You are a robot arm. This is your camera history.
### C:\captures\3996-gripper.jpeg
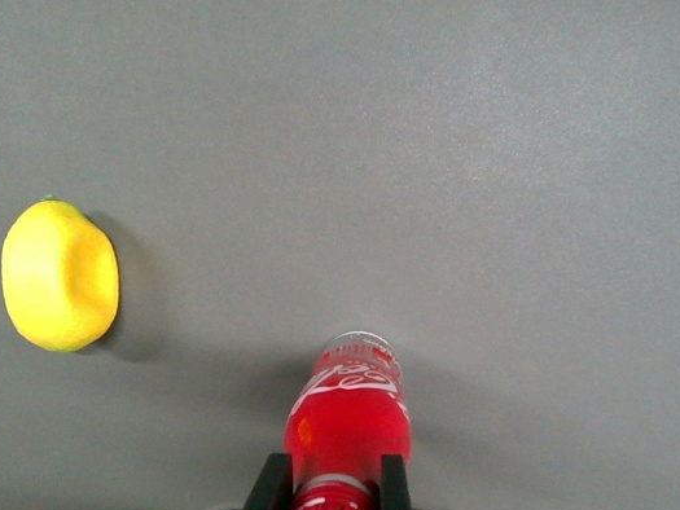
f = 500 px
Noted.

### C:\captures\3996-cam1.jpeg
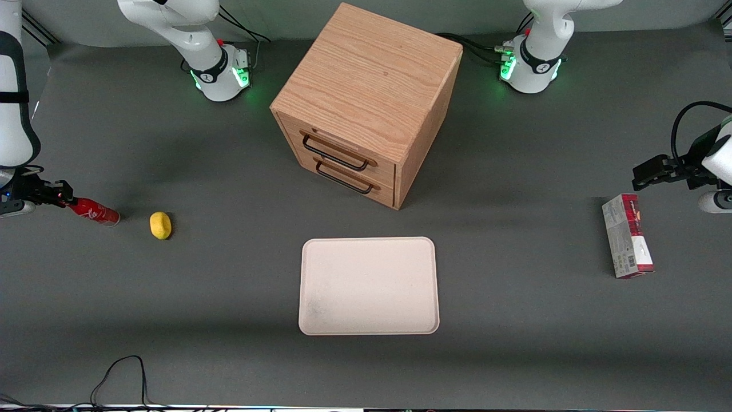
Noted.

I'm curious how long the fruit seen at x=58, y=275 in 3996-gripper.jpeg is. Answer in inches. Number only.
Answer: 3.3
